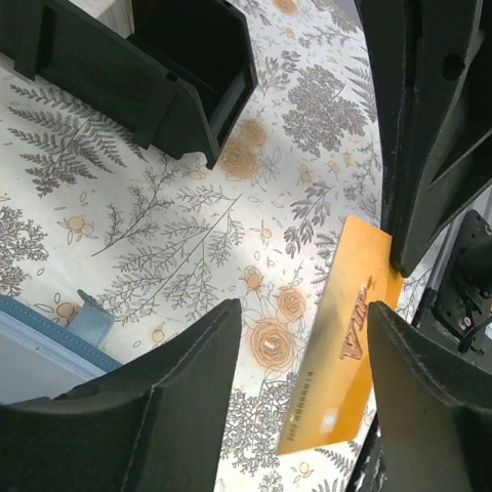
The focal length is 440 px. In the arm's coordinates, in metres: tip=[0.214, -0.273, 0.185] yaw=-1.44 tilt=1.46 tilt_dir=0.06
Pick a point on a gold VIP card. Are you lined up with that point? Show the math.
Gold VIP card: pixel (334, 383)
Going straight down, the gripper lands at: (152, 407)
Error right in the image: about 0.024 m
Error up in the image: about -0.018 m, after correcting for the viewing angle (in raw pixels, the point is above the landing spot)
Image right, in the arm's axes = (cos(yaw), sin(yaw)) = (cos(-1.44), sin(-1.44)) = (0.130, -0.991)
Image up, in the arm's axes = (-sin(yaw), cos(yaw)) = (0.991, 0.130)
Move = error right * image right + error up * image up = 0.024 * (0.130, -0.991) + (-0.018) * (0.991, 0.130) = (-0.015, -0.026) m
New position = tip + move = (0.214, -0.273) + (-0.015, -0.026) = (0.199, -0.299) m
Length of the move = sqrt((-0.015)^2 + (-0.026)^2) = 0.030 m
Lined up (within 0.02 m)? 0.030 >= 0.02, so no
